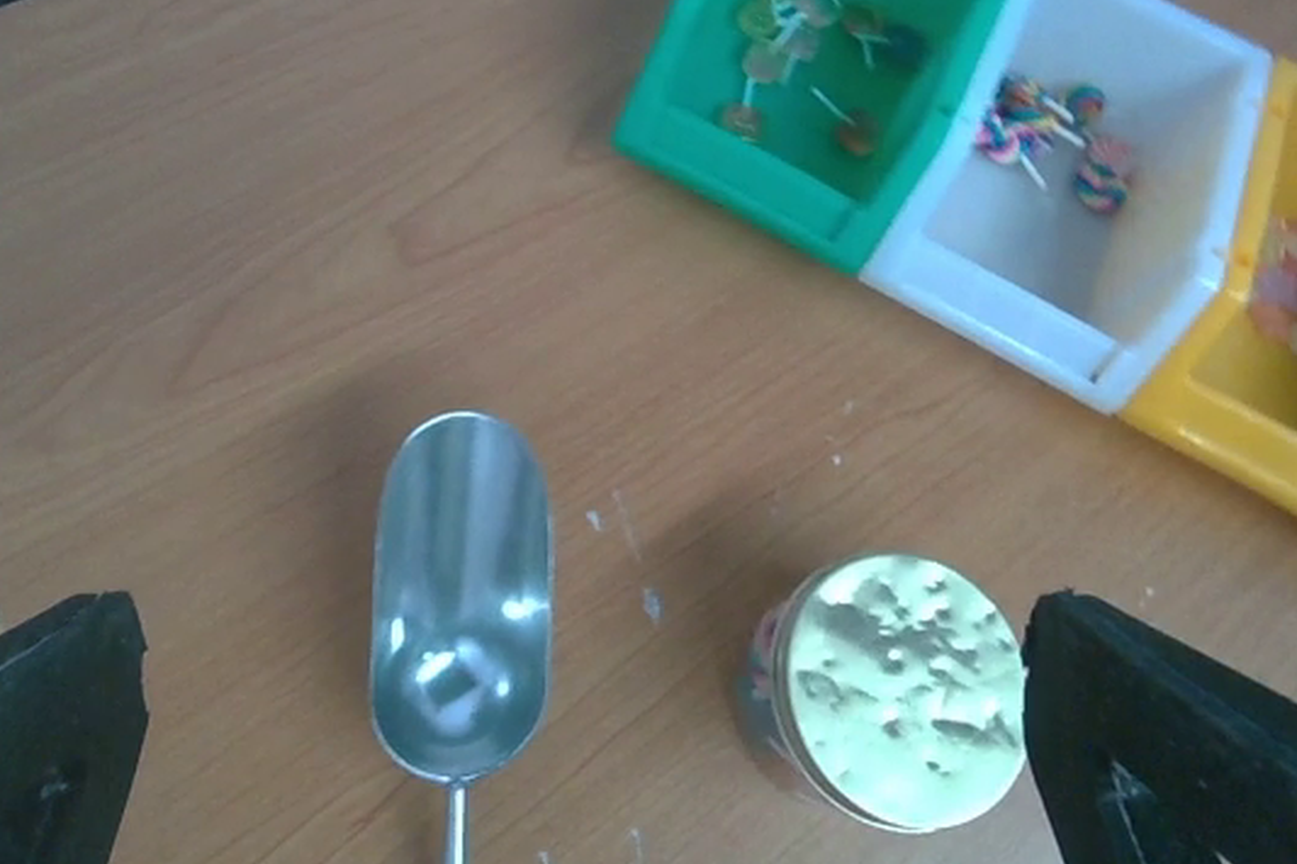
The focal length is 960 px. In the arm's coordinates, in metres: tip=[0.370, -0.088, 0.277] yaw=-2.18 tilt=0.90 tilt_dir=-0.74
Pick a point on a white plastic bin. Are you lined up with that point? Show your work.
White plastic bin: at (1103, 288)
Going straight down, the gripper lands at: (467, 740)
Gap right in the picture ≈ 0.286 m
Gap up in the picture ≈ 0.193 m
Picture right, in the arm's axes = (cos(yaw), sin(yaw)) = (cos(-2.18), sin(-2.18)) = (-0.572, -0.820)
Picture up, in the arm's axes = (-sin(yaw), cos(yaw)) = (0.820, -0.572)
Move = gap right * picture right + gap up * picture up = 0.286 * (-0.572, -0.820) + 0.193 * (0.820, -0.572) = (-0.005, -0.345) m
New position = tip + move = (0.370, -0.088) + (-0.005, -0.345) = (0.365, -0.433) m
Length of the move = sqrt((-0.005)^2 + (-0.345)^2) = 0.345 m
Lined up (within 0.02 m)? 0.345 >= 0.02, so no
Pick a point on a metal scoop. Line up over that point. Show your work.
Metal scoop: at (465, 543)
Going straight down, the gripper lands at: (467, 740)
Gap right in the picture ≈ -0.004 m
Gap up in the picture ≈ 0.058 m
Picture right, in the arm's axes = (cos(yaw), sin(yaw)) = (cos(-2.18), sin(-2.18)) = (-0.572, -0.820)
Picture up, in the arm's axes = (-sin(yaw), cos(yaw)) = (0.820, -0.572)
Move = gap right * picture right + gap up * picture up = -0.004 * (-0.572, -0.820) + 0.058 * (0.820, -0.572) = (0.050, -0.030) m
New position = tip + move = (0.370, -0.088) + (0.050, -0.030) = (0.420, -0.118) m
Length of the move = sqrt(0.050^2 + (-0.030)^2) = 0.058 m
Lined up to begin with (within 0.02 m)? 0.058 >= 0.02, so no
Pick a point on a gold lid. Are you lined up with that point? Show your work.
Gold lid: at (896, 660)
Going straight down, the gripper lands at: (467, 740)
Gap right in the picture ≈ 0.132 m
Gap up in the picture ≈ 0.022 m
Picture right, in the arm's axes = (cos(yaw), sin(yaw)) = (cos(-2.18), sin(-2.18)) = (-0.572, -0.820)
Picture up, in the arm's axes = (-sin(yaw), cos(yaw)) = (0.820, -0.572)
Move = gap right * picture right + gap up * picture up = 0.132 * (-0.572, -0.820) + 0.022 * (0.820, -0.572) = (-0.057, -0.121) m
New position = tip + move = (0.370, -0.088) + (-0.057, -0.121) = (0.313, -0.209) m
Length of the move = sqrt((-0.057)^2 + (-0.121)^2) = 0.134 m
Lined up (within 0.02 m)? 0.134 >= 0.02, so no
